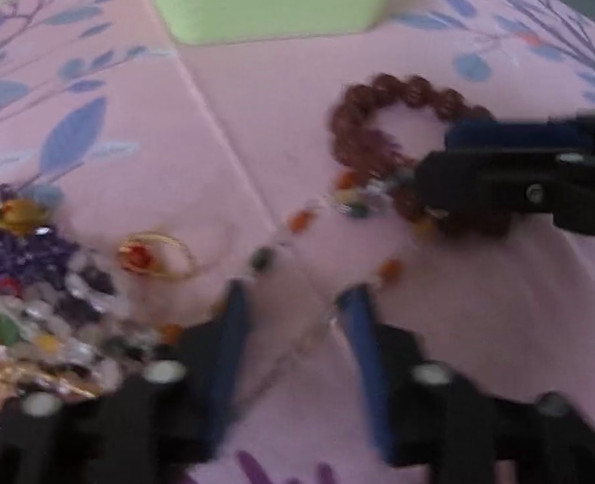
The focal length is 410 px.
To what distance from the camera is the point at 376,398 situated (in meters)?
0.082

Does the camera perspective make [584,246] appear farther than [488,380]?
Yes

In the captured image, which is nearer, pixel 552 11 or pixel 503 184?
pixel 503 184

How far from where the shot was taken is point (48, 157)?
16.0cm

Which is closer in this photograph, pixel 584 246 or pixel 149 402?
pixel 149 402

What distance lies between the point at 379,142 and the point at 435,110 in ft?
0.136

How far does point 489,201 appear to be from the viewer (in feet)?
0.370

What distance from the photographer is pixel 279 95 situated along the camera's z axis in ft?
0.637

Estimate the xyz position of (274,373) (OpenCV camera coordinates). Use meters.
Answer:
(-0.007, 0.040, 0.120)

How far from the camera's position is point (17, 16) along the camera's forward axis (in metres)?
0.256

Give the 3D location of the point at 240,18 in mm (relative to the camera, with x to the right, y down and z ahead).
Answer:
(-33, -127, 208)

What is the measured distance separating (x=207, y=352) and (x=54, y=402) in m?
0.037

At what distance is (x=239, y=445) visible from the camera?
0.349 ft

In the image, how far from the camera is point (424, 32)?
0.829 feet

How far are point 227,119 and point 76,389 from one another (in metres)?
0.132

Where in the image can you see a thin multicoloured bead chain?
[300, 223]

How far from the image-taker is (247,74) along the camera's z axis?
0.204 metres
